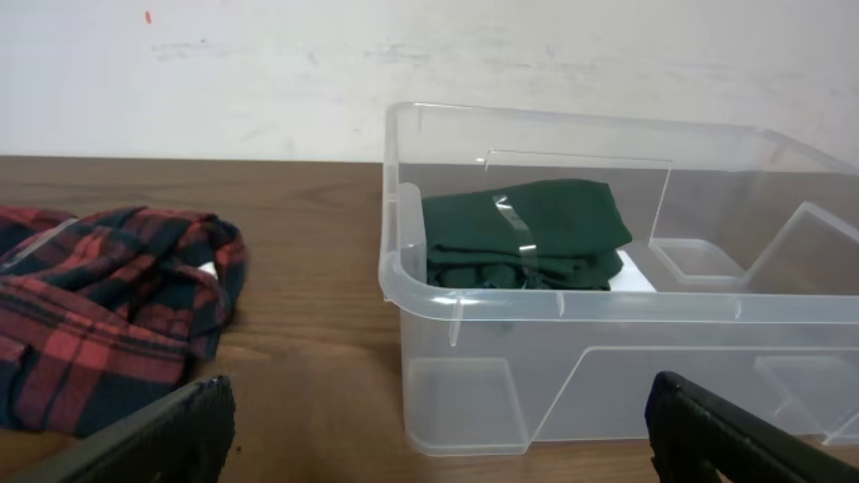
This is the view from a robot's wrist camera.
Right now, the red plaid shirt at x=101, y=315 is 24.6cm from the gripper tips.
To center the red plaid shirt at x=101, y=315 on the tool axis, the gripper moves 19.1cm to the left and 7.6cm down.
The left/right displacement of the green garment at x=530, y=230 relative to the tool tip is 8.2cm to the right.
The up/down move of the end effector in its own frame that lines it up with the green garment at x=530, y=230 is 7.8cm down.
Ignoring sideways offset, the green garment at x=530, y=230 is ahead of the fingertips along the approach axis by 26.1cm.
